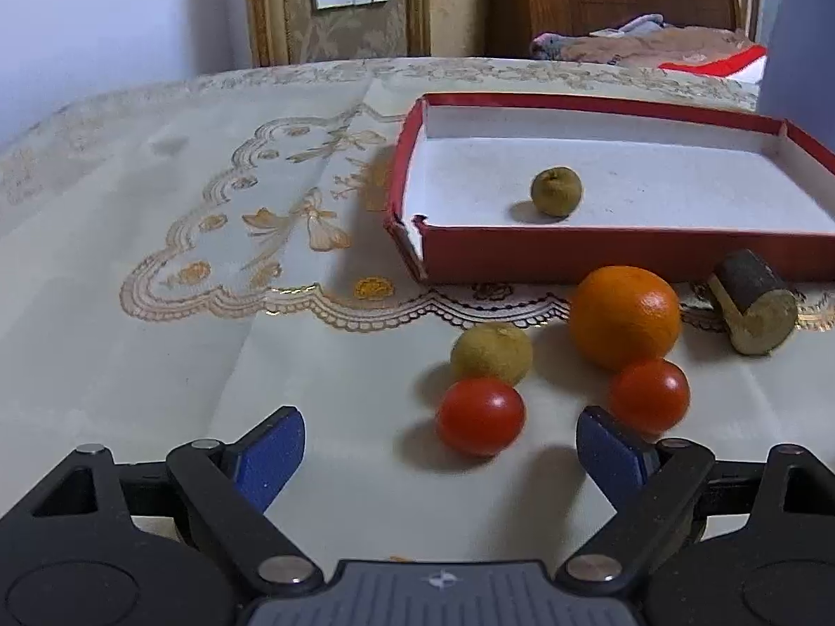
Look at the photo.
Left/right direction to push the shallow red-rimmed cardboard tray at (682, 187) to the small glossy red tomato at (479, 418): left.
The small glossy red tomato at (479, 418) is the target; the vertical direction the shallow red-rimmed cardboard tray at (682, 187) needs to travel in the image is down.
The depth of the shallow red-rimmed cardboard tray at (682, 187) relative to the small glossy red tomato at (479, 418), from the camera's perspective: farther.
